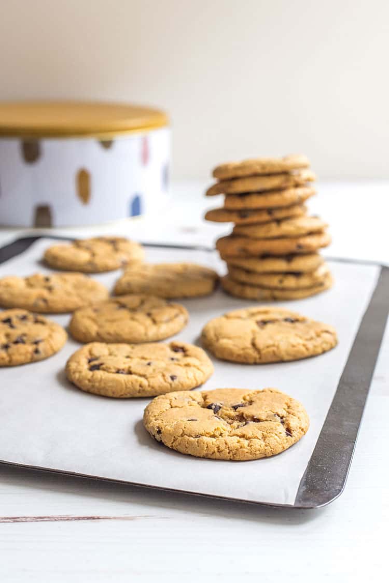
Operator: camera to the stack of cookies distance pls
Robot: 73.5 centimeters
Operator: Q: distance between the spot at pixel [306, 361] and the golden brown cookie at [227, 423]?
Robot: 9.9 centimeters
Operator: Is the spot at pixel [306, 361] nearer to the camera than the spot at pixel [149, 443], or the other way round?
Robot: the spot at pixel [149, 443]
